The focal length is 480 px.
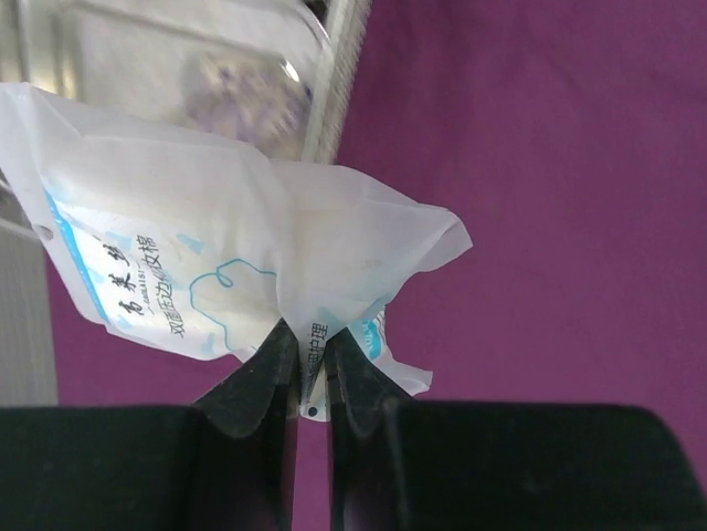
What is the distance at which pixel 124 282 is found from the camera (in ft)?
0.485

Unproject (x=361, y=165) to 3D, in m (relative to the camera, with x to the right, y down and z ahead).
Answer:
(0.004, -0.061, 0.295)

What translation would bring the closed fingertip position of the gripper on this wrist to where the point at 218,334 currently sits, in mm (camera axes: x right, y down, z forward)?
(-31, 4, 6)

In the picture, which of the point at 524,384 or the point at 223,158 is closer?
the point at 223,158

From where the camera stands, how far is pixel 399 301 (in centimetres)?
32.9

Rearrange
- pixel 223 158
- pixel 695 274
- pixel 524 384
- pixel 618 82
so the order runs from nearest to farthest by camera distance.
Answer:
pixel 223 158, pixel 618 82, pixel 695 274, pixel 524 384

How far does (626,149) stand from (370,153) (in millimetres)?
135

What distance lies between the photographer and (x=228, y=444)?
0.043m

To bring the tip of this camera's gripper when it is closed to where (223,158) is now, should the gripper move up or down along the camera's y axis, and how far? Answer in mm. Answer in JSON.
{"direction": "up", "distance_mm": 48}

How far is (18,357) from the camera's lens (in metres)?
0.477

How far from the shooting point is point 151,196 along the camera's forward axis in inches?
4.99

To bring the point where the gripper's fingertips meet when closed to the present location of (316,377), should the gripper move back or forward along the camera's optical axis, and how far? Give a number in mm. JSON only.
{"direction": "back", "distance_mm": 19}

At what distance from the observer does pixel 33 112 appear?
12.6cm

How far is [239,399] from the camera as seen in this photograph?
80 millimetres

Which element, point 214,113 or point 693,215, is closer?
point 693,215

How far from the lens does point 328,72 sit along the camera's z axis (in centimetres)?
21.4

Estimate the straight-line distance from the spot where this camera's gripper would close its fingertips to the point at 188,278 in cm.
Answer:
4.0

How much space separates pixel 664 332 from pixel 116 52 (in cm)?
38.0

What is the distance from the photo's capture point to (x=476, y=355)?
33.2 centimetres

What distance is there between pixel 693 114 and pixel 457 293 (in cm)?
15.2

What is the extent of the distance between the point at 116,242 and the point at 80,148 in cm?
2.8

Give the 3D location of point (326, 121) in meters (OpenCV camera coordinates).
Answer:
(-0.013, -0.068, 0.225)

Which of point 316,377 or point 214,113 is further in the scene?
point 214,113

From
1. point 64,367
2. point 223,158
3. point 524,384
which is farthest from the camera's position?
point 64,367

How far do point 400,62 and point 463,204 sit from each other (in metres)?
0.088

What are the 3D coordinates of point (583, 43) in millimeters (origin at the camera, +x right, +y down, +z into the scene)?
(112, -108, 240)

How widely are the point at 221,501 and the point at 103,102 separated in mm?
338
